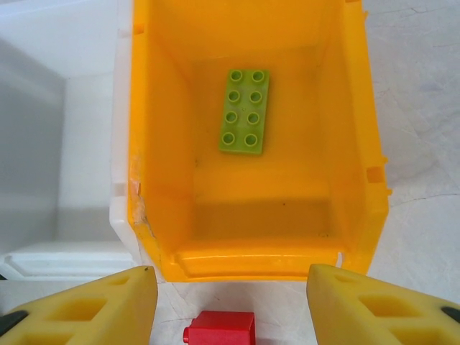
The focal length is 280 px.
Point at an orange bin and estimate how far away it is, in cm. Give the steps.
Location: (359, 144)
Endpoints: (128, 140), (379, 140)
Span in pixels = 379 - 128 = 251 px
Actual span: about 12.1 cm
Distance from the camera = focal length * actual span / span in pixels = 280 * 12.1 / 251 = 13.5 cm
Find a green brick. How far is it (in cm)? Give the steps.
Location: (244, 110)
Endpoints: (240, 153), (248, 69)
Span in pixels = sqrt((248 - 240)^2 + (153 - 69)^2) = 84 px
Actual span: about 6.4 cm
Distance from the camera = focal length * actual span / span in pixels = 280 * 6.4 / 84 = 21.3 cm
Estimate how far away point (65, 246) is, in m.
0.187
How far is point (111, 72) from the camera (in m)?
0.245
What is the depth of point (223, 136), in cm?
20.3
